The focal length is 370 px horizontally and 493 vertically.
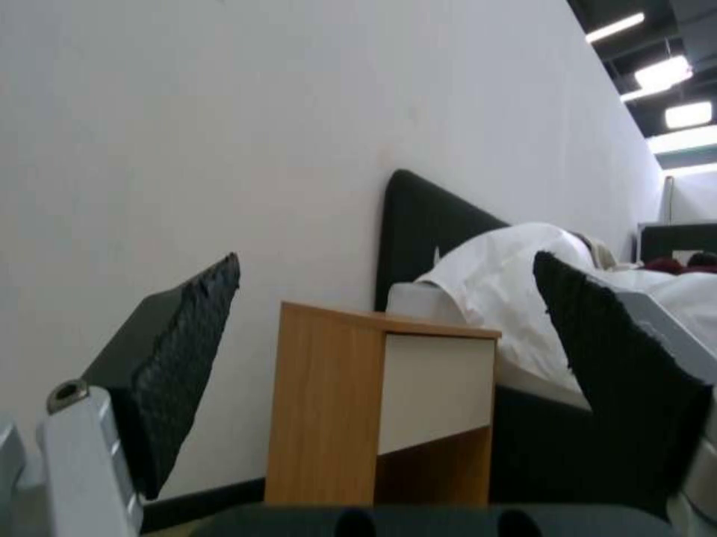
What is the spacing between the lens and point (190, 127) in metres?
0.813

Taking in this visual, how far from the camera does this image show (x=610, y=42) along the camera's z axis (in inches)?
160.35

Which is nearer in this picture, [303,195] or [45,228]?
[45,228]

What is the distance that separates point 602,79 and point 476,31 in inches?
59.93

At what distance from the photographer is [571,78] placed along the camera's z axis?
7.045 feet

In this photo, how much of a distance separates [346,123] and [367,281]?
1.235ft

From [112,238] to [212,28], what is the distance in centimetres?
42.0

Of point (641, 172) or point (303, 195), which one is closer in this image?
point (303, 195)

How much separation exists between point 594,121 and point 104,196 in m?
2.726

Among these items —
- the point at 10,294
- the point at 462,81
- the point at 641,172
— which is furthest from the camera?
the point at 641,172

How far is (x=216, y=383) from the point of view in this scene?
0.873 metres

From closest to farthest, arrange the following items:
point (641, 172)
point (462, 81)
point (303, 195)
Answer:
point (303, 195), point (462, 81), point (641, 172)

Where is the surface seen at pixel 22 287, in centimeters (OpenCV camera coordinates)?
(-58.9, 2.6, 63.5)

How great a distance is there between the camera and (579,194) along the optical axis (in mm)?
2239

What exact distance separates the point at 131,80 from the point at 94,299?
1.105 ft

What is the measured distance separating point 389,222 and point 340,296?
0.825 ft

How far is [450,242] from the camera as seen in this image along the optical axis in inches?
53.13

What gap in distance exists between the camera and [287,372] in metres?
0.710

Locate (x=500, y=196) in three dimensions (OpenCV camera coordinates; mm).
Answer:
(645, -247, 1663)

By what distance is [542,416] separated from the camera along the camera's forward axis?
781 mm

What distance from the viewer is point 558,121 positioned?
2.030 meters

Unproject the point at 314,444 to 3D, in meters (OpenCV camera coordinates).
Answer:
(-0.078, 0.234, 0.642)
